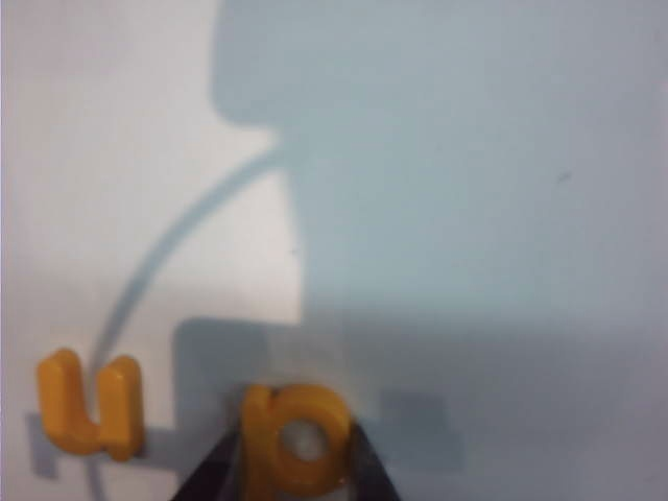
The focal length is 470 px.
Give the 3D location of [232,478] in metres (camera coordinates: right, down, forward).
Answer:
(-0.019, 0.040, 0.082)

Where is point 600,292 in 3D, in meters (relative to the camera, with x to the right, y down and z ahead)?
(0.049, 0.008, 0.089)

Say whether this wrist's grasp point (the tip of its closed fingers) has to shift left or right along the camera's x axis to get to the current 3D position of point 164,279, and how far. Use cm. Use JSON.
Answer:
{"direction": "left", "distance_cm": 2.9}

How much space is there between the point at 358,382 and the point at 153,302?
48mm

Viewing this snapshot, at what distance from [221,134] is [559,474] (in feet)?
0.320

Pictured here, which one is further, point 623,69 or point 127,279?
point 127,279

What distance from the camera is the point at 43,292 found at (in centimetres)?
10.9

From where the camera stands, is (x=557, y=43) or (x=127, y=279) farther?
(x=127, y=279)

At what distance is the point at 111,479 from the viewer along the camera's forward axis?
118 millimetres

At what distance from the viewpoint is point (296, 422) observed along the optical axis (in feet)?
0.327

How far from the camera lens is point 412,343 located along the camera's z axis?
0.319 ft

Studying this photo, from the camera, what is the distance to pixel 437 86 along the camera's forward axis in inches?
3.38

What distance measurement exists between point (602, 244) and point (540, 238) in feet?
0.036

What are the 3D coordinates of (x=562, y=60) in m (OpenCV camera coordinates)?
(0.038, -0.032, 0.082)

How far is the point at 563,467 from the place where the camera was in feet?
0.321

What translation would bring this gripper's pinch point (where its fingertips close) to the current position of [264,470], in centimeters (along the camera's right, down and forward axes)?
(-0.7, 0.8, 0.2)

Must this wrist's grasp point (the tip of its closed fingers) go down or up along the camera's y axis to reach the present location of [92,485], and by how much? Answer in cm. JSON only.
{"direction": "down", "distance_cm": 2.2}

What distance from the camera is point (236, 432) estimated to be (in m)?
0.091

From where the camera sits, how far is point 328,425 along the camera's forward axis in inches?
3.74

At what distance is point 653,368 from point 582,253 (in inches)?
1.05

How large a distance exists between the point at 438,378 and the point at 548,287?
0.028m

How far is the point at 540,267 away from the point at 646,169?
2.4 cm

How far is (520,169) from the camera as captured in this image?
0.087m

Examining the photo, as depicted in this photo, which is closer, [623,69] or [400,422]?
[623,69]

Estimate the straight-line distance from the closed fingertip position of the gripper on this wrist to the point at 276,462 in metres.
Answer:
0.008
